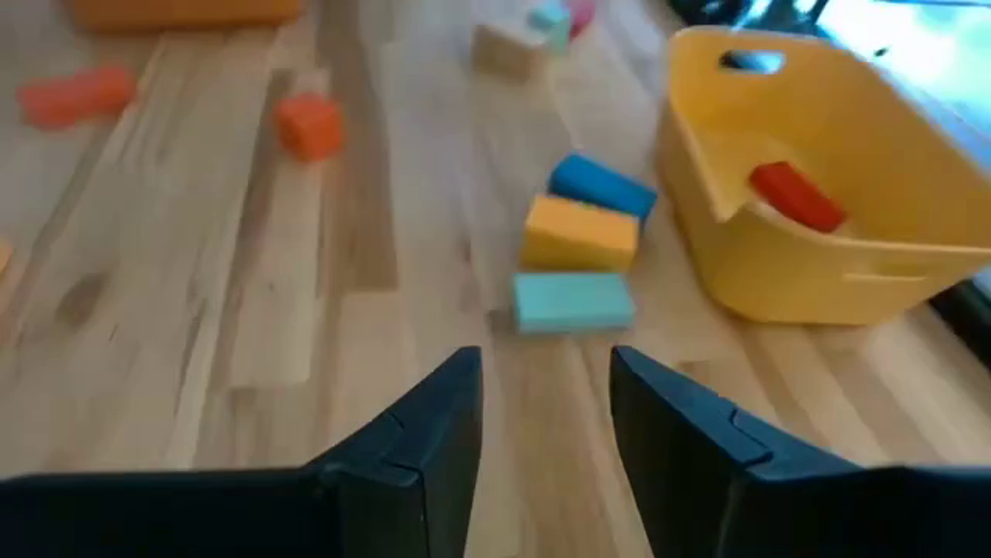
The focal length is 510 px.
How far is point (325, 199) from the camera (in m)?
0.310
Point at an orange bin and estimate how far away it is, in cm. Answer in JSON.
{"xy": [816, 115], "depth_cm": 37.0}
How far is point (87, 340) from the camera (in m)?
0.232
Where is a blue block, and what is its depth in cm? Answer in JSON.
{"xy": [565, 301], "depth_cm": 26.0}
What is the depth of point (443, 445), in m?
0.068
